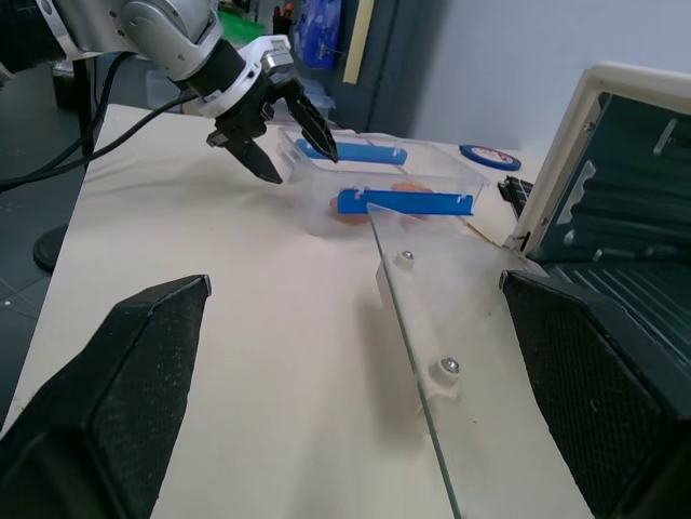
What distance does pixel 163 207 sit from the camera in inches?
15.17

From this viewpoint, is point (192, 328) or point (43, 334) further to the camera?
point (43, 334)

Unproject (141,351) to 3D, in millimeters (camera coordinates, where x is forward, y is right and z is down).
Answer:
(67, -31, 15)

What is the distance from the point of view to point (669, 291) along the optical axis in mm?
351

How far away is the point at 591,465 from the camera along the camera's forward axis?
0.07 metres

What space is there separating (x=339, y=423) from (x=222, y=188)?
0.29 meters

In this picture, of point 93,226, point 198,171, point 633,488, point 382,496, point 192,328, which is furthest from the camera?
point 198,171

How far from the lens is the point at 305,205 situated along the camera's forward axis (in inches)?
15.52

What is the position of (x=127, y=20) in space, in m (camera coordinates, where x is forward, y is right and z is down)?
(0.290, -0.144, -0.162)

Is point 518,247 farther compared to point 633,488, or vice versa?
point 518,247

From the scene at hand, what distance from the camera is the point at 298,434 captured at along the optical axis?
0.21 m

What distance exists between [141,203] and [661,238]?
1.537ft

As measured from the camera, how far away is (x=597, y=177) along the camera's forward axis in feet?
1.13

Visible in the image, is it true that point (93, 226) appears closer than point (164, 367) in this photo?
No

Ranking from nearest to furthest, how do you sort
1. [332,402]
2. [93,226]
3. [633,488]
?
[633,488] → [332,402] → [93,226]

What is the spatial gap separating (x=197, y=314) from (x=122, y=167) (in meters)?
0.40

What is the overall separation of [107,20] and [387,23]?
0.90 metres

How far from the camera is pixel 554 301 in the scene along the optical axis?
80 mm

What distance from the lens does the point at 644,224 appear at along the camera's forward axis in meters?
0.37

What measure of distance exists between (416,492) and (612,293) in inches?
9.67

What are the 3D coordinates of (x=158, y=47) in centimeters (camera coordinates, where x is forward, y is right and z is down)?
(30.5, -13.0, -15.1)

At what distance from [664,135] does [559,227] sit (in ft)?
0.33

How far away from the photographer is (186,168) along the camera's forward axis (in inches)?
18.23
